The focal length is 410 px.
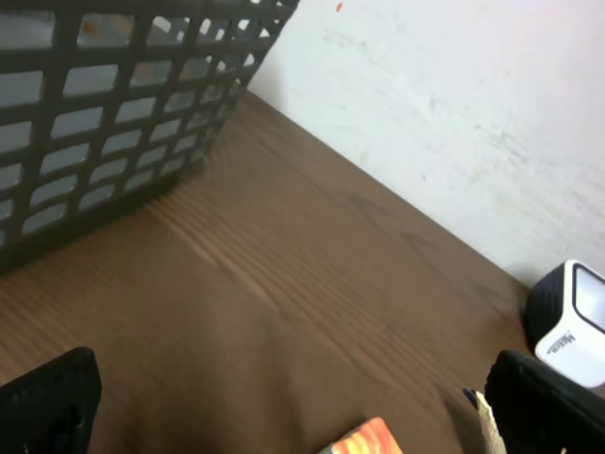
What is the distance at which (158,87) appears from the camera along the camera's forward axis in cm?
20.9

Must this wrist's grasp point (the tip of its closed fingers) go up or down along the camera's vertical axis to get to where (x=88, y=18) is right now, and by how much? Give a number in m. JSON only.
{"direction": "up", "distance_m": 0.113}

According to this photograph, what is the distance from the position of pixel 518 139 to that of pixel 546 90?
6.4 cm

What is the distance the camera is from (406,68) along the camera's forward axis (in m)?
0.543

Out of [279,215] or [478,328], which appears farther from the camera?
[478,328]

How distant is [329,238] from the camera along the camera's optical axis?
0.435 meters

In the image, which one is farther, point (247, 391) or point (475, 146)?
point (475, 146)

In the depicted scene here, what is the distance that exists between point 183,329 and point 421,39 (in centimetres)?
46.1

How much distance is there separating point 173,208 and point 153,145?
10.3cm

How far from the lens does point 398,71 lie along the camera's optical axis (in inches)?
21.54

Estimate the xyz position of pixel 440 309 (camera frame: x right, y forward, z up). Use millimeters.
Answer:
(148, 444, -89)

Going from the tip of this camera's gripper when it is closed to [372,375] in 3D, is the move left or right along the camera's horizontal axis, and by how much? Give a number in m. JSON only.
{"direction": "right", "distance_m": 0.059}

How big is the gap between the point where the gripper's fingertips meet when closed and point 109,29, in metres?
0.150

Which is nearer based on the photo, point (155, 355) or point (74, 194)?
point (74, 194)

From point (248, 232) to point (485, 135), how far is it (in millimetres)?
359

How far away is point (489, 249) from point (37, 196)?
57.7 cm

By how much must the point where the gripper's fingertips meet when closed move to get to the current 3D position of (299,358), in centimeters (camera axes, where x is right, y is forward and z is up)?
(0.1, 20.6, -6.3)

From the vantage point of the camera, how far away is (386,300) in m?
0.406

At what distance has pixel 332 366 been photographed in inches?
12.23

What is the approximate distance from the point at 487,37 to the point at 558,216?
0.254 m

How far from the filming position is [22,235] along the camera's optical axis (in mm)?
209

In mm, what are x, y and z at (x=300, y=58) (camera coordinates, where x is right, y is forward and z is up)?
(-3, 583, 240)

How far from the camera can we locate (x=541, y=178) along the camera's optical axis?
0.543m

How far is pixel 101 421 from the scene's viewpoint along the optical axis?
0.673 feet

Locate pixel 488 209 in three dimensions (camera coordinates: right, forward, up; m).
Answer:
(0.262, 0.582, 0.024)

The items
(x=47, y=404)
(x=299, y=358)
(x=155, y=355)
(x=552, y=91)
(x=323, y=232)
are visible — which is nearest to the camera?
(x=47, y=404)

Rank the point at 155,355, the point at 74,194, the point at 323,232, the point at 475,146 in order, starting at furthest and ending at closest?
the point at 475,146 > the point at 323,232 > the point at 155,355 > the point at 74,194
